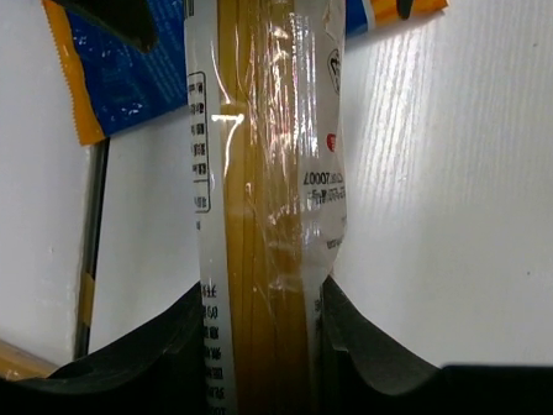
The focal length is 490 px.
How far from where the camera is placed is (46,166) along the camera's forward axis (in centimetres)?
36.7

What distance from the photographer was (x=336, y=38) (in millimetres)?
114

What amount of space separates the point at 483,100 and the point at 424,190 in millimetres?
72

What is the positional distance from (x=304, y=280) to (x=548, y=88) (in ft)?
0.954

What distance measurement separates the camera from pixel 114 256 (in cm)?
36.4

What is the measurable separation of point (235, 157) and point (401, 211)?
0.249 metres

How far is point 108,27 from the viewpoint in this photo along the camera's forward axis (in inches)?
6.06

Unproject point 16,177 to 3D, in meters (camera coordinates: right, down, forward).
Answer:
(-0.197, -0.023, 0.371)

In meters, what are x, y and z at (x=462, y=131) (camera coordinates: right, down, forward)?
(0.126, -0.051, 0.325)

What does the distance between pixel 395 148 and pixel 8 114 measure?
0.951 ft

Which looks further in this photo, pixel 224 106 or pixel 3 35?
pixel 3 35

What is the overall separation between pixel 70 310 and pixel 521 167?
1.112ft

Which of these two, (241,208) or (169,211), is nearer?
(241,208)

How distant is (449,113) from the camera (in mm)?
326

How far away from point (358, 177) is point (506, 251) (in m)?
0.112

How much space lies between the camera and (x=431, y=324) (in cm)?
32.9

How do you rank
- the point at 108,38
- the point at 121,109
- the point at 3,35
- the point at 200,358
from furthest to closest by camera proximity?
the point at 3,35 → the point at 121,109 → the point at 108,38 → the point at 200,358

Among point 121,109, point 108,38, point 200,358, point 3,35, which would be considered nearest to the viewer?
point 200,358

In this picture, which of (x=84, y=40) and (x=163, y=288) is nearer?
(x=84, y=40)

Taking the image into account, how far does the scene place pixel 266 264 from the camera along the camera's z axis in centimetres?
10.1

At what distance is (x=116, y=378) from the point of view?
69 millimetres

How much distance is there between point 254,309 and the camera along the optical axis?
10.0 centimetres

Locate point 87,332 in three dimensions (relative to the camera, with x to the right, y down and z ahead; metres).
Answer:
(-0.144, 0.096, 0.368)
